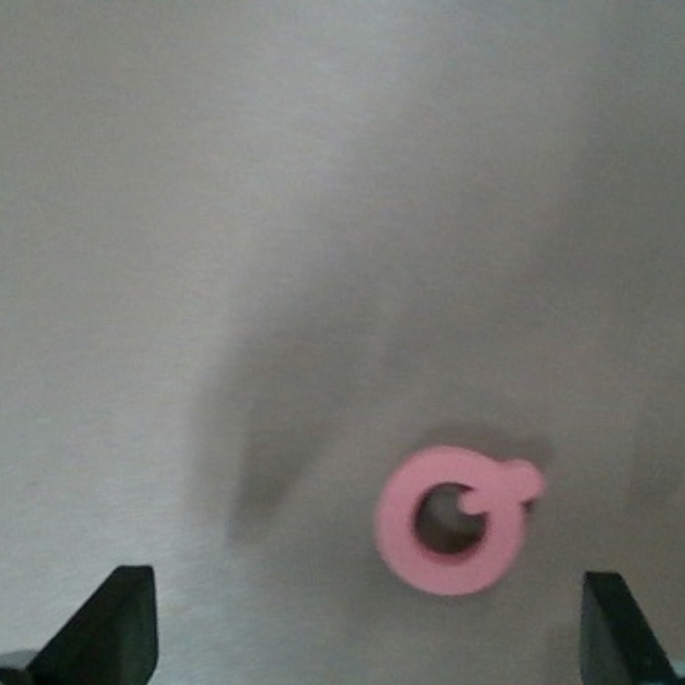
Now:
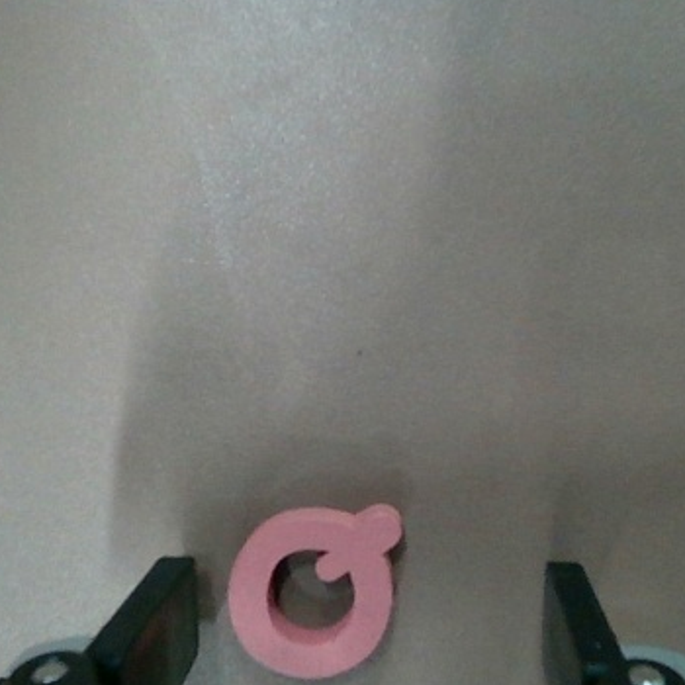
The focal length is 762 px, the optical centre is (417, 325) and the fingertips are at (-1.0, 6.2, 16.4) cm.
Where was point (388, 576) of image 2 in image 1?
[522, 522]
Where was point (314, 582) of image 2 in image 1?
[455, 512]
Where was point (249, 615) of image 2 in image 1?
[394, 531]
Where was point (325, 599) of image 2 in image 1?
[457, 530]
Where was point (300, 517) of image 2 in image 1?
[450, 455]
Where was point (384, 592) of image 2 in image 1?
[517, 534]
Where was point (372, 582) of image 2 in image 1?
[508, 524]
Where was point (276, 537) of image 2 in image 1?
[426, 468]
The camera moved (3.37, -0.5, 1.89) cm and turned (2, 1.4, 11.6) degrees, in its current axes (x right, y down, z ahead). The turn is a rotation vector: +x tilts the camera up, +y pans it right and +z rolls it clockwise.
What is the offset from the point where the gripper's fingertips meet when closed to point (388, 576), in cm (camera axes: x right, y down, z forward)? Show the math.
In image 1: (522, 522)
Lens distortion: small
Without the rotation = (522, 522) rotated by (-2, -1.4, -11.6) degrees = (544, 526)
Shift in x = 544 − 388 = 156 px
Pixels from centre = 544 − 417 = 127 px
Depth = (focal length × move right − pixels from centre × move ahead) ÷ shift = (762 × 3.37 − 127 × 1.89) ÷ 156 = (2567.94 − 240.03) ÷ 156 = 2327.91 ÷ 156 = 14.9 cm
Right of the camera = (x − centre x) × depth ÷ focal length = (388 − 417) × 14.9 ÷ 762 = -0.6 cm
Down from the camera = (y − centre y) × depth ÷ focal length = (576 − 325) × 14.9 ÷ 762 = 4.9 cm
From the fingertips = (right, down, depth) − fingertips = (-0.6, 4.9, 14.9) − (-1.0, 6.2, 16.4) = (0.4, -1.3, -1.5) cm
Is that point where the fingertips would close? maybe
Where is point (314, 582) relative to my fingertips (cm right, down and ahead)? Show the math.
In image 1: (455, 512)
Lens distortion: small
Without the rotation = (455, 512) rotated by (-2, -1.4, -11.6) degrees = (477, 530)
Shift in x = 477 − 314 = 163 px
Pixels from centre = 477 − 417 = 60 px
Depth = (focal length × move right − pixels from centre × move ahead) ÷ shift = (762 × 3.37 − 60 × 1.89) ÷ 163 = (2567.94 − 113.4) ÷ 163 = 2454.54 ÷ 163 = 15.1 cm
Right of the camera = (x − centre x) × depth ÷ focal length = (314 − 417) × 15.1 ÷ 762 = -2.0 cm
Down from the camera = (y − centre y) × depth ÷ focal length = (582 − 325) × 15.1 ÷ 762 = 5.1 cm
From the fingertips = (right, down, depth) − fingertips = (-2.0, 5.1, 15.1) − (-1.0, 6.2, 16.4) = (-1.0, -1.1, -1.3) cm
Is that point where the fingertips would close? maybe
